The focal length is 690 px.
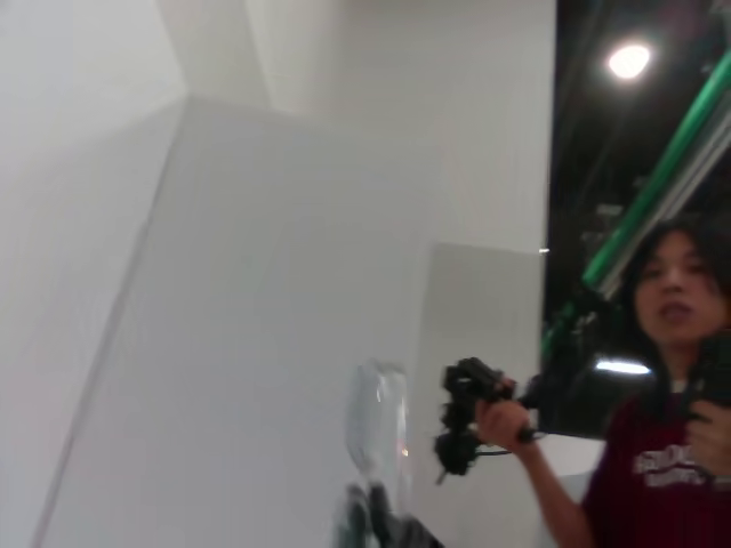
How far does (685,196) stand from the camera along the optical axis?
4920 millimetres

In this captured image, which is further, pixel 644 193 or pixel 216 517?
pixel 644 193

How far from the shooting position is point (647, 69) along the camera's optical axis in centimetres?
492.4

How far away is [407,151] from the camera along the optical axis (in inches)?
43.12

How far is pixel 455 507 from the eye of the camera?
1.935 m

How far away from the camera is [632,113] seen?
5.374m

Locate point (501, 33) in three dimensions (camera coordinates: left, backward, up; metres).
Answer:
(-0.582, -2.837, 0.989)

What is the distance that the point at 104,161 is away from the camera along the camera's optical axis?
2.765ft

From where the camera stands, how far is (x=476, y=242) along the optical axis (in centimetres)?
235.5

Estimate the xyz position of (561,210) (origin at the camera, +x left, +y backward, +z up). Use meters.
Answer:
(-1.993, -6.848, 0.657)

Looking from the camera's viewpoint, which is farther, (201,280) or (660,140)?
(660,140)

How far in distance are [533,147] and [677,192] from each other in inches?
112.40

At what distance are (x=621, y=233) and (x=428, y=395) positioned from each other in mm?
4242

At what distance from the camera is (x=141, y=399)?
0.853m

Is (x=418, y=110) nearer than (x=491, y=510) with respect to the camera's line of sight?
No

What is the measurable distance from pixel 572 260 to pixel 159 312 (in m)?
7.010

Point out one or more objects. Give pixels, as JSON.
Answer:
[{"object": "clear glasses", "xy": [377, 424]}, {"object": "black hand controller", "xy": [468, 417]}, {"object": "person", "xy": [663, 344]}]

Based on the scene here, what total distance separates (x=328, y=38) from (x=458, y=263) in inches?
37.89
